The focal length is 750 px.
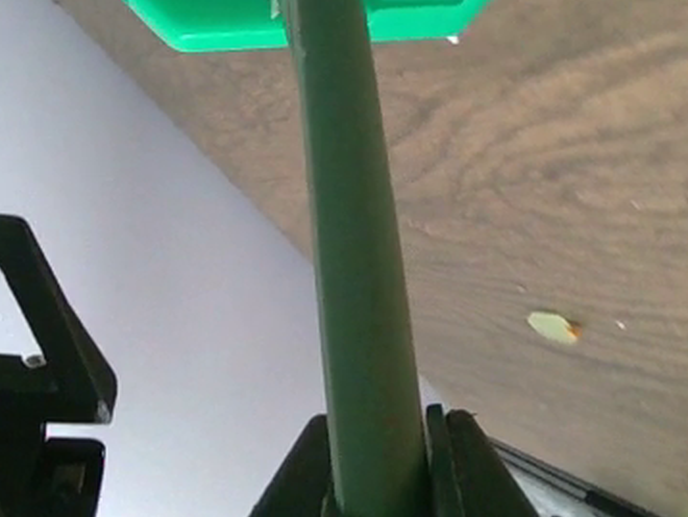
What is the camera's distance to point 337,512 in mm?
73

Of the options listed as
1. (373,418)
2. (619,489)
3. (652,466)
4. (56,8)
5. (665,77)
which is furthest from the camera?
(56,8)

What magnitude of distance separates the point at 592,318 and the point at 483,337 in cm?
14.7

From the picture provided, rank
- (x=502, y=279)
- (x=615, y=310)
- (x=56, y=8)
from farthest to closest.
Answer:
(x=56, y=8), (x=502, y=279), (x=615, y=310)

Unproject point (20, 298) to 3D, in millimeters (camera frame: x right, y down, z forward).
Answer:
(-90, 11, 215)

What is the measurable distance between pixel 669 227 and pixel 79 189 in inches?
20.89

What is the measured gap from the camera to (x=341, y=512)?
0.236ft

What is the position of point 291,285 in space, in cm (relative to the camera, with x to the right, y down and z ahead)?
(-4.9, 2.4, 71.3)

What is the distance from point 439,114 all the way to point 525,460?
468 mm

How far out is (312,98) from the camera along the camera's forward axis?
80mm

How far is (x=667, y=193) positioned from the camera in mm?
212

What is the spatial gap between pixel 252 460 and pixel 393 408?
2.169 feet

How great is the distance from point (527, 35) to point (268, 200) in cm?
40.4

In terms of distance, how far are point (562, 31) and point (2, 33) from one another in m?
0.561

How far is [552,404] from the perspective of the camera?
46.8 cm

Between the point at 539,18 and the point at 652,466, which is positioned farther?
the point at 652,466

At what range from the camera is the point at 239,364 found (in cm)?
69.9

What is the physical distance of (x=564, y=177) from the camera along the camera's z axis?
247 mm

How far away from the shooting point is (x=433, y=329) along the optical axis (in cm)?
53.3

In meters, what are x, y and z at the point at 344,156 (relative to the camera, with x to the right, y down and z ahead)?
(0.000, -0.011, 0.078)

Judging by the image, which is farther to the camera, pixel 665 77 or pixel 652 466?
pixel 652 466

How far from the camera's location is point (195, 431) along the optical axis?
687 mm

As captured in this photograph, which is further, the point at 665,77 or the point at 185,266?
the point at 185,266
